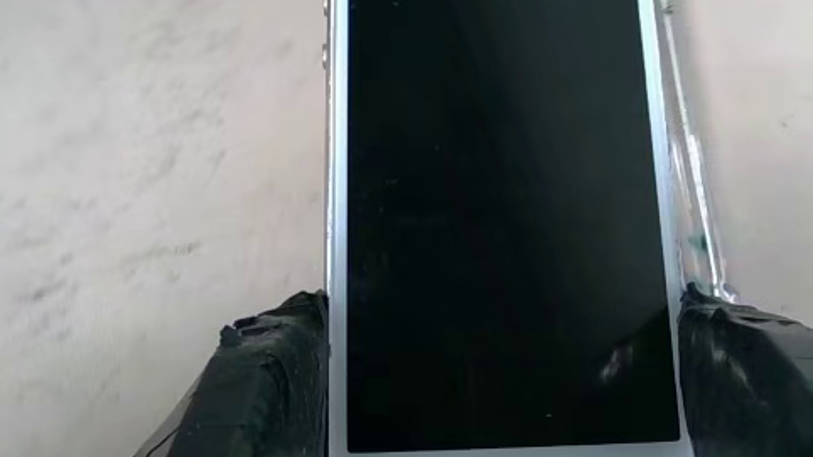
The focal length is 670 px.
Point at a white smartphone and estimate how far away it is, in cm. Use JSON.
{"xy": [505, 420], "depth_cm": 9.8}
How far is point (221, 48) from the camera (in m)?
0.123
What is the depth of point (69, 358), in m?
0.111
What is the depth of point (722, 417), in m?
0.084
